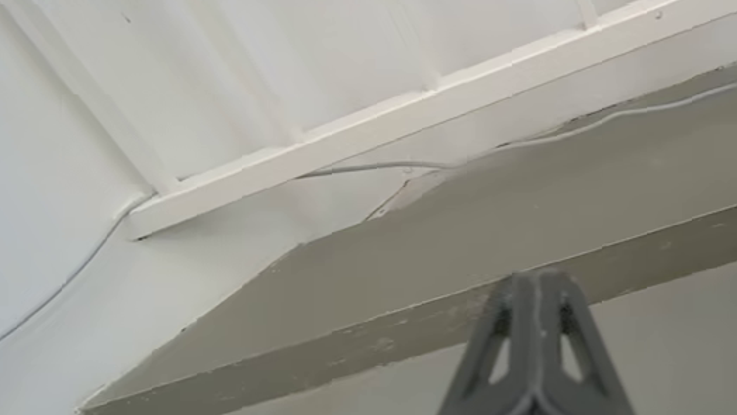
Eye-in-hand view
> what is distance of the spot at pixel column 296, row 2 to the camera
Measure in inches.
40.6 inches.
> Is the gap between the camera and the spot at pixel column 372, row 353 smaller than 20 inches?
No.
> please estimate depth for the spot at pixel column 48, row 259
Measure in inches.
37.9 inches.
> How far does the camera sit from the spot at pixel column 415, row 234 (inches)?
37.6 inches.
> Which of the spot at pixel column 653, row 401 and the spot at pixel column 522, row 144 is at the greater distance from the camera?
The spot at pixel column 522, row 144.
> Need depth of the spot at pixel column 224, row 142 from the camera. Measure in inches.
40.9 inches.
